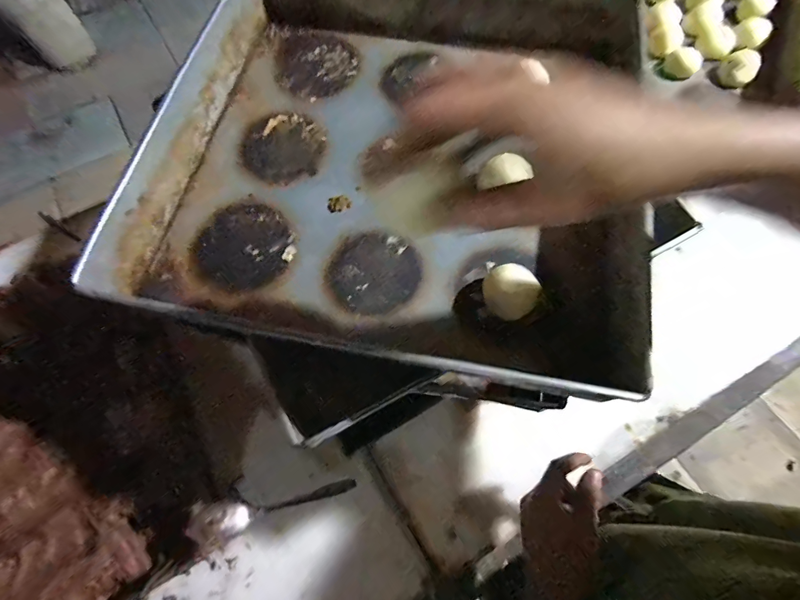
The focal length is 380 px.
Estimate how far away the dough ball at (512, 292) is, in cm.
30.7
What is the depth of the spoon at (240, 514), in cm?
41.5
